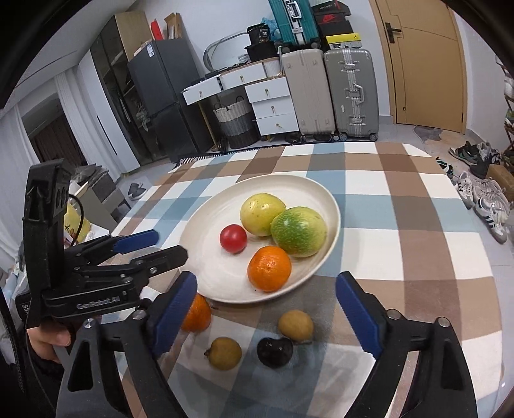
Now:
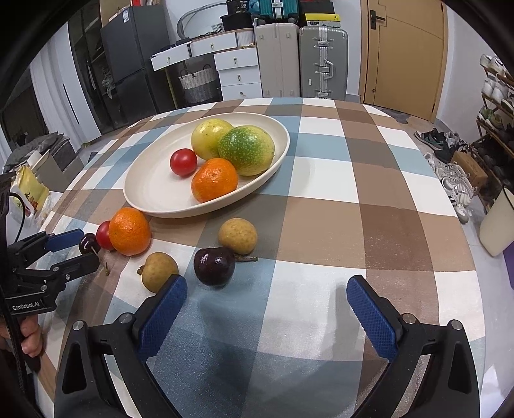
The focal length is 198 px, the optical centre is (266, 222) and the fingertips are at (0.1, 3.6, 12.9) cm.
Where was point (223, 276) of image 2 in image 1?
[283, 359]
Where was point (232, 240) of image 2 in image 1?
[291, 333]
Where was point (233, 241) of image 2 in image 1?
[292, 335]
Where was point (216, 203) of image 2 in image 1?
[273, 295]
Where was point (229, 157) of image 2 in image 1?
[284, 246]
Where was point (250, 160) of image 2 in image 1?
[304, 248]
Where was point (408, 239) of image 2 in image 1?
[444, 311]
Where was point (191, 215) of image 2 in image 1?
[250, 303]
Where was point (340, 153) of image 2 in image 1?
[387, 219]
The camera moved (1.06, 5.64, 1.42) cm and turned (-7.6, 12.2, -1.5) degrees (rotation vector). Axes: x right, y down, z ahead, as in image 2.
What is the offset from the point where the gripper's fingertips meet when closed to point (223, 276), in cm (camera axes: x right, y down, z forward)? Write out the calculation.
Same point in image 1: (283, 359)
Lens distortion: too large to triangulate
Depth by eye ≈ 12.3 cm
Right of the camera ≈ -2.8 cm
Down from the camera ≈ 3.5 cm
Offset = (right, down, depth) - fingertips = (-2.8, 3.5, 12.3) - (0.1, 3.6, 12.9) = (-2.9, -0.1, -0.6) cm
Would closing now pinch that exact spot? maybe
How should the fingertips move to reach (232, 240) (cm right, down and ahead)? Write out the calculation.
Same point in image 1: (291, 333)
Lens distortion: too large to triangulate
Depth by eye ≈ 13.5 cm
Right of the camera = (x - centre x) * depth / focal length = (232 - 266) * 13.5 / 198 = -2.3 cm
Down from the camera = (y - centre y) * depth / focal length = (240 - 222) * 13.5 / 198 = 1.2 cm
Offset = (right, down, depth) - fingertips = (-2.3, 1.2, 13.5) - (0.1, 3.6, 12.9) = (-2.4, -2.4, 0.6) cm
Would closing now pinch that exact spot? no
